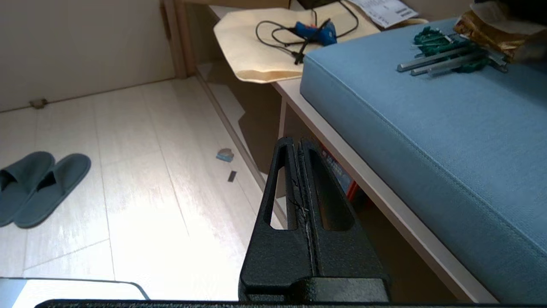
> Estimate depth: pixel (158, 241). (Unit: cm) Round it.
77 cm
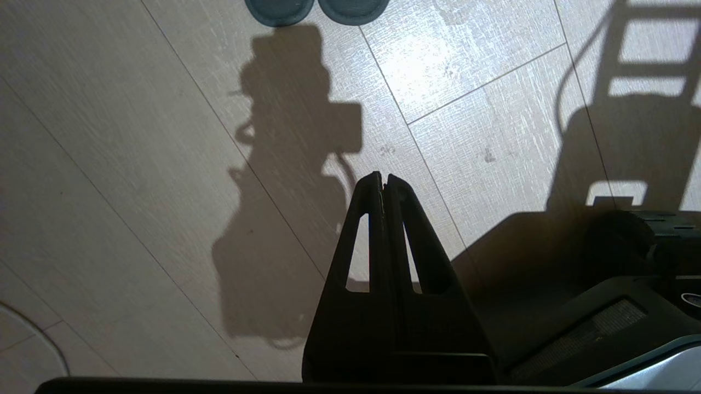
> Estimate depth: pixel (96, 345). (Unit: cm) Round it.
55 cm
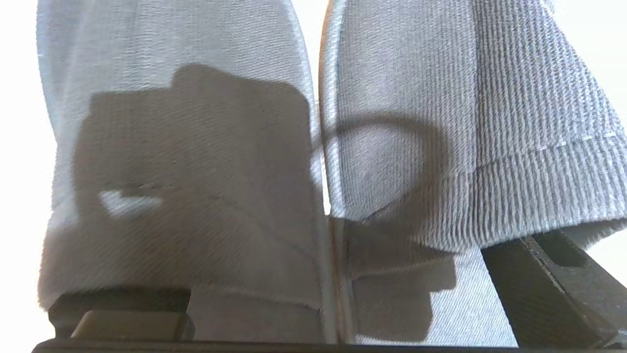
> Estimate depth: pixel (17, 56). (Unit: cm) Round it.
13 cm
